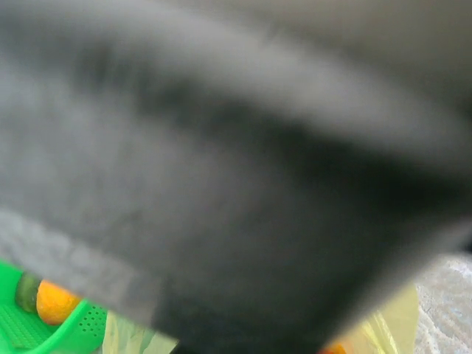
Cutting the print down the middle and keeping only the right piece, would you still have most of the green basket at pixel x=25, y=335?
No
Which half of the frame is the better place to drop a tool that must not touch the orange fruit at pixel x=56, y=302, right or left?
Right
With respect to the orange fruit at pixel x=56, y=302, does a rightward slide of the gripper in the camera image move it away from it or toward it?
Away from it
